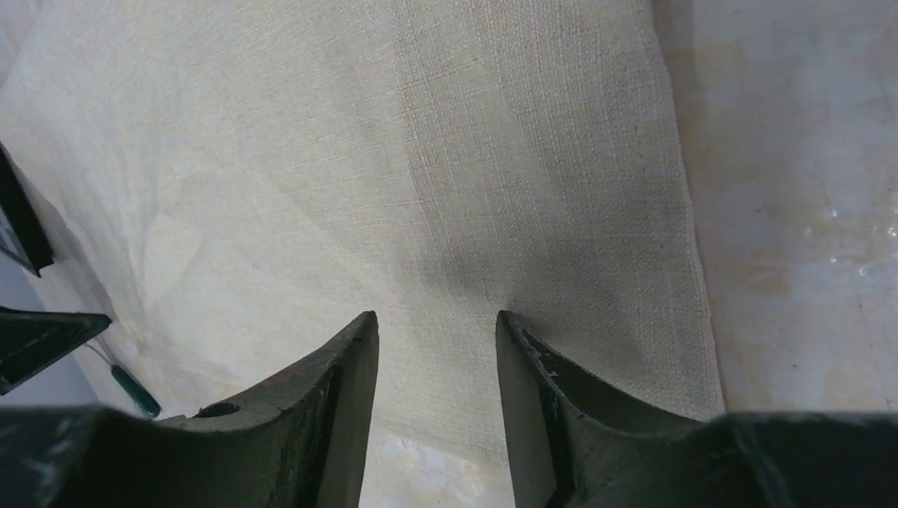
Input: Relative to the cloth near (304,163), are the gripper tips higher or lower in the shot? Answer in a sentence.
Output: The gripper tips are lower in the shot.
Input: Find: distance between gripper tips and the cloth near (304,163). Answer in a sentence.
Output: Distance from the claw tips to the cloth near (304,163) is estimated at 0.087 m.
